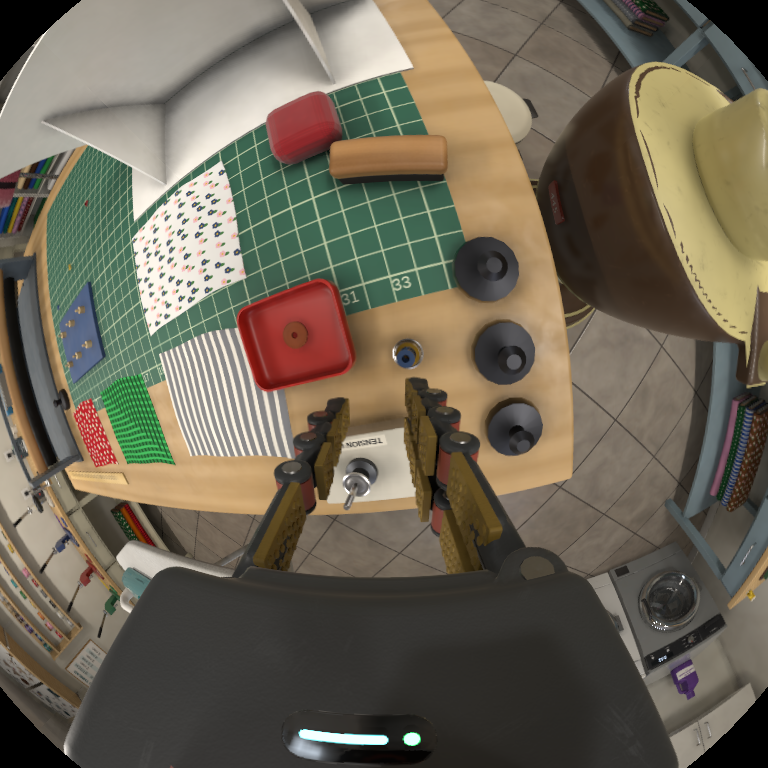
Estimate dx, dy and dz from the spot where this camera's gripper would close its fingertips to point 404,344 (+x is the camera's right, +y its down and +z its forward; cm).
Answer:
(2.2, -5.7, 8.1)

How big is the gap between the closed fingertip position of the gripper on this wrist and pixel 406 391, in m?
0.03

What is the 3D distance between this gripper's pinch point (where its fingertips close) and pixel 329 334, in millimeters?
137

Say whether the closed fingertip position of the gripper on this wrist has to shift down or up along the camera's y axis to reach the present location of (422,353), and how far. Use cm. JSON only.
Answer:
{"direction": "up", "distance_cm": 5.0}

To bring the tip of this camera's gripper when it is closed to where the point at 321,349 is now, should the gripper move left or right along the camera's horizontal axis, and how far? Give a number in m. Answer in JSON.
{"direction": "left", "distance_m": 0.056}

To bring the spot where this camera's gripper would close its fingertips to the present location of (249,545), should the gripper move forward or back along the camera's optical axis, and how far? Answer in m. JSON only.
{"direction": "back", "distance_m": 0.096}

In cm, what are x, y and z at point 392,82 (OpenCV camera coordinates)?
(0.9, -30.7, 18.7)

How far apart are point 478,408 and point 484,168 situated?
0.23 metres

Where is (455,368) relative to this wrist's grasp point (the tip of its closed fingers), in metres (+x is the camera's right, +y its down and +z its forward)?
(0.071, -0.038, 0.100)

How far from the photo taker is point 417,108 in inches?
7.68

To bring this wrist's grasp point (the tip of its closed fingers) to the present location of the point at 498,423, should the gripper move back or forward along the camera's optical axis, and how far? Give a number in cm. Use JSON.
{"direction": "forward", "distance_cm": 9.0}

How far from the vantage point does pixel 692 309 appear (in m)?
0.17

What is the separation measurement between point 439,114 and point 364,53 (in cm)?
12.9

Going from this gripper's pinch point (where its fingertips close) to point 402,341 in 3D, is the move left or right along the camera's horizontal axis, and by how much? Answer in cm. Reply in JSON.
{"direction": "right", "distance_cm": 2.0}

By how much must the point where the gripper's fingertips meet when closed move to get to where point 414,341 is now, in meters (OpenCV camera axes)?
(0.031, -0.060, 0.084)

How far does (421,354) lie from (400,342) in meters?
0.02

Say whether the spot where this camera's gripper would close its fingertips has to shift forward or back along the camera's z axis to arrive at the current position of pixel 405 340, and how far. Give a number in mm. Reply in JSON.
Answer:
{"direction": "forward", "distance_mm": 85}

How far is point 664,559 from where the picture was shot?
3.491 feet

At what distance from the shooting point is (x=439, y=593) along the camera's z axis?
4.3cm

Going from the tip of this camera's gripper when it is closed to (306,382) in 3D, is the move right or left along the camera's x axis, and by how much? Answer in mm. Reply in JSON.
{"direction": "left", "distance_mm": 69}
